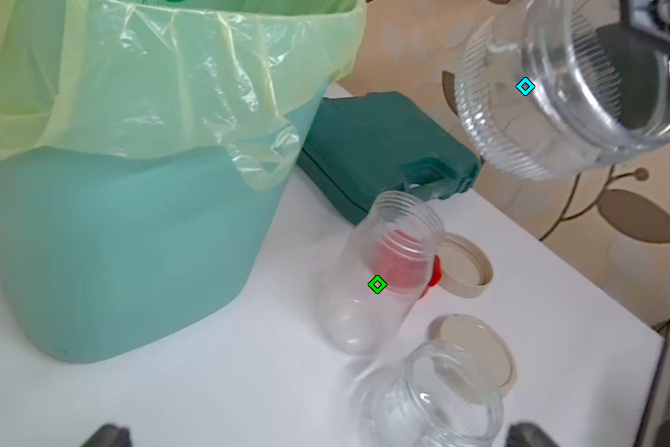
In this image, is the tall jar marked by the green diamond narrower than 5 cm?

No

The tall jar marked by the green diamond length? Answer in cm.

14.4

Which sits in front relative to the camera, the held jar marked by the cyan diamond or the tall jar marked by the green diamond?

held jar

